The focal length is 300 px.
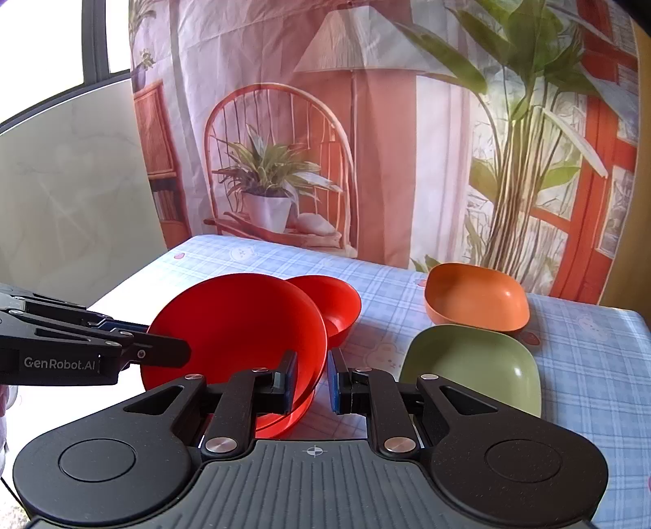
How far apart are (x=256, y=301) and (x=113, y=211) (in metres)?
1.08

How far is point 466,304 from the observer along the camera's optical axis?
1.283 ft

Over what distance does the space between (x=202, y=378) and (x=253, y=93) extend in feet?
2.05

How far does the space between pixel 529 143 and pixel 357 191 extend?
1.093ft

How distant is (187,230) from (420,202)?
71.3 cm

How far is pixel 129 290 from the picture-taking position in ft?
1.60

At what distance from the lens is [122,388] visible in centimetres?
30.6

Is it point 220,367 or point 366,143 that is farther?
point 366,143

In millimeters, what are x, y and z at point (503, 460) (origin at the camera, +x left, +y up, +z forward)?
(-39, -36, 45)

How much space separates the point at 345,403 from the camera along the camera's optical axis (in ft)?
0.31

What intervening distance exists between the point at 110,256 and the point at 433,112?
117.6cm

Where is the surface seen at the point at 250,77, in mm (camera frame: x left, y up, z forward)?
(128, 430, 518)

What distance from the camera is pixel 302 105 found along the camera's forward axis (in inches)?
19.83

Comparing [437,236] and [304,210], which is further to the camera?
[304,210]

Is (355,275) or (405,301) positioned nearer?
(405,301)

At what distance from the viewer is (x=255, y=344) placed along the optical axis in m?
0.20

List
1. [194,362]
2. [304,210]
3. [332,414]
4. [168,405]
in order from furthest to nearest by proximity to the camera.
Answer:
[304,210] > [332,414] > [194,362] > [168,405]

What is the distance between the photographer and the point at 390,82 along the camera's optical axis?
1.332ft

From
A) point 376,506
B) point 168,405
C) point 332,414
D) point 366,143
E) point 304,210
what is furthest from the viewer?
point 304,210

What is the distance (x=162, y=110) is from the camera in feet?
2.25

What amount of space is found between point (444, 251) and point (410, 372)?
12.49 inches

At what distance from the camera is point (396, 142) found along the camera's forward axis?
465 millimetres

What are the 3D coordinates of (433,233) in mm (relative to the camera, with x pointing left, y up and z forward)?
(-222, 92, 520)
